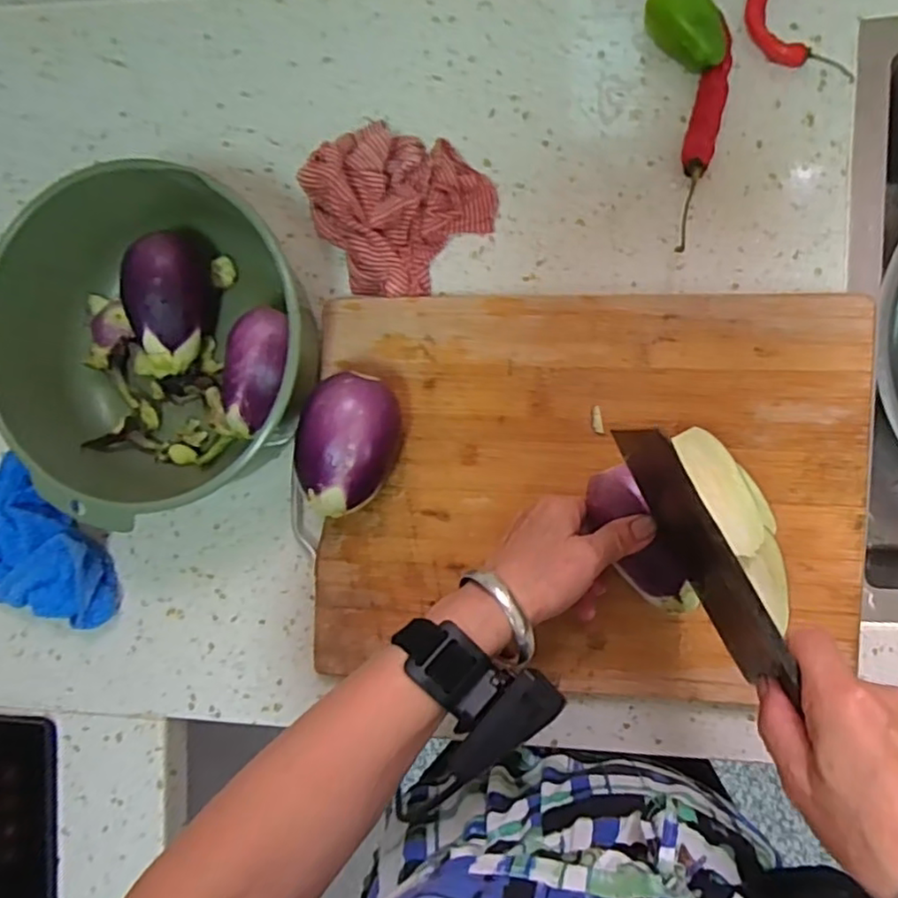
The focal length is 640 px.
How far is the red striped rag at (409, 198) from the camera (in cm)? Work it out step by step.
Edge pixels: (301, 188), (497, 189)
Real size ~ 14.3 cm
Size in pixels = sqrt((497 - 301)**2 + (189 - 188)**2) = 196 px
Depth = focal length * real size / size in pixels = 640 * 14.3 / 196 = 46.7 cm
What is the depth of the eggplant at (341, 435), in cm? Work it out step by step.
Edge pixels: (340, 371), (339, 516)
Real size ~ 10.1 cm
Size in pixels = sqrt((340 - 339)**2 + (516 - 371)**2) = 145 px
Depth = focal length * real size / size in pixels = 640 * 10.1 / 145 = 44.6 cm
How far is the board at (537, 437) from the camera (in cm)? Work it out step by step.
Edge pixels: (315, 552), (865, 549)
Real size ~ 40.5 cm
Size in pixels = sqrt((865 - 315)**2 + (552 - 549)**2) = 550 px
Depth = focal length * real size / size in pixels = 640 * 40.5 / 550 = 47.1 cm
